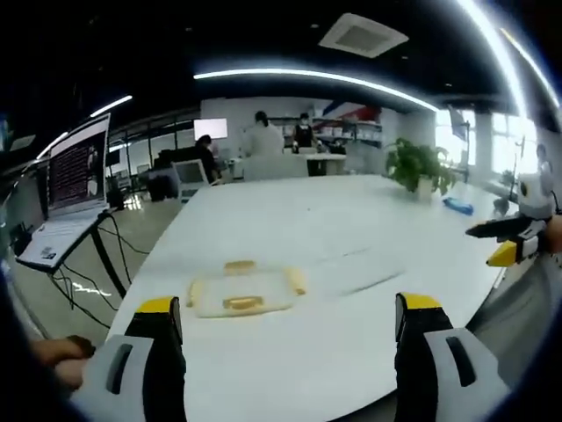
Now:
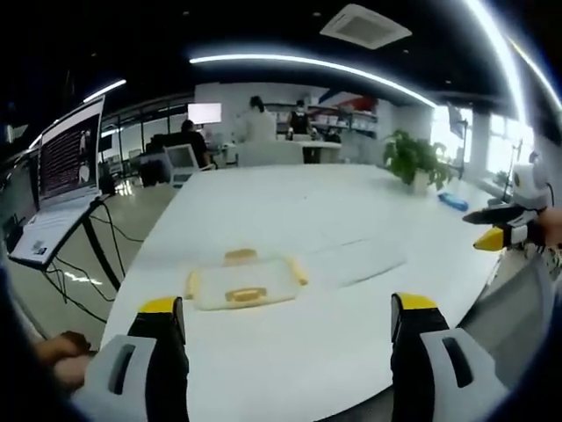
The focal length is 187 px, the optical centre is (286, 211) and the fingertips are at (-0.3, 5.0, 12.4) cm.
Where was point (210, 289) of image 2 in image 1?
[210, 297]
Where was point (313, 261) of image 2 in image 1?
[313, 271]
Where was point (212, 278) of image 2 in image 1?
[211, 287]
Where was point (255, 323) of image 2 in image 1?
[251, 330]
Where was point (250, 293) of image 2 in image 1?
[247, 301]
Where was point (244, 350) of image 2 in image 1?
[239, 355]
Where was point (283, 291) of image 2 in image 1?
[280, 300]
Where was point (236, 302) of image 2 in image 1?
[234, 310]
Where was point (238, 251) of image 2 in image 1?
[237, 262]
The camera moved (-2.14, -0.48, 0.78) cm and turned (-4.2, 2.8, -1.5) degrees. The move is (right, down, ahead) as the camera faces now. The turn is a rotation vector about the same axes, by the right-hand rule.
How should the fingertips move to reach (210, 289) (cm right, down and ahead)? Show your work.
Match in image 1: (210, 297)
Lens distortion: too large to triangulate
Depth ≈ 27.9 cm
Right of the camera ≈ -13.0 cm
Down from the camera ≈ 13.3 cm
From the fingertips = (right, down, depth) - fingertips = (-13.0, 13.3, 27.9) - (-0.3, 5.0, 12.4) = (-12.7, 8.3, 15.5) cm
Is that point where the fingertips would close? no
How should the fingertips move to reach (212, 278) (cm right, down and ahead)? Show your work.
Match in image 1: (211, 287)
Lens distortion: too large to triangulate
Depth ≈ 30.2 cm
Right of the camera ≈ -13.5 cm
Down from the camera ≈ 12.1 cm
From the fingertips = (right, down, depth) - fingertips = (-13.5, 12.1, 30.2) - (-0.3, 5.0, 12.4) = (-13.2, 7.1, 17.8) cm
Is that point where the fingertips would close? no
